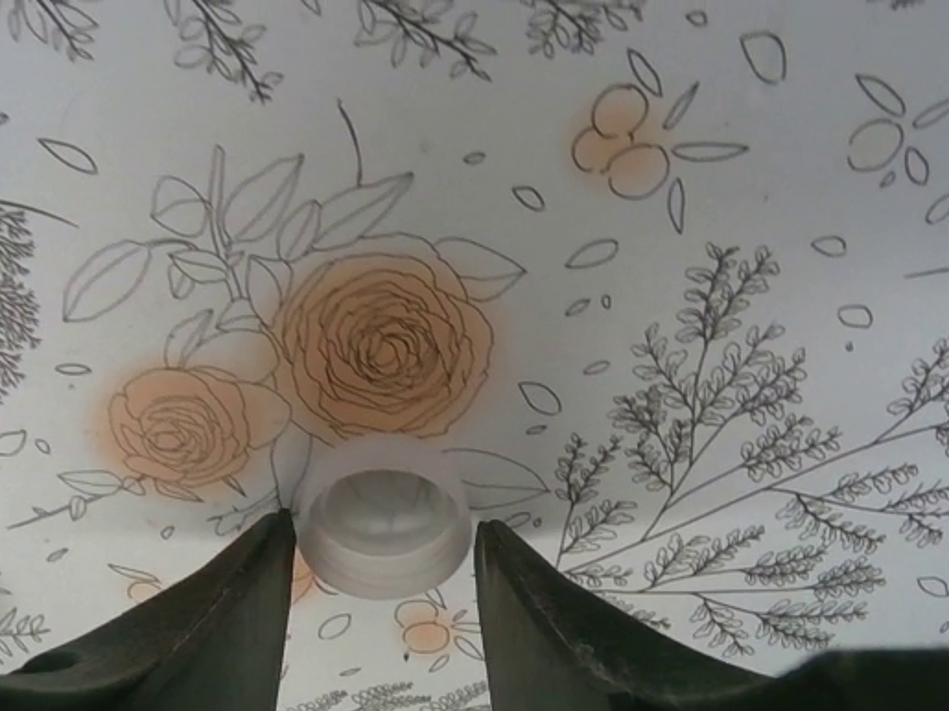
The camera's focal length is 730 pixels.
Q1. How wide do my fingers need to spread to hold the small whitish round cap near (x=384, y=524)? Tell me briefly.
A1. About 34mm across.

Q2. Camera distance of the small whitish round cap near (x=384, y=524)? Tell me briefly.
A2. It's 143mm away.

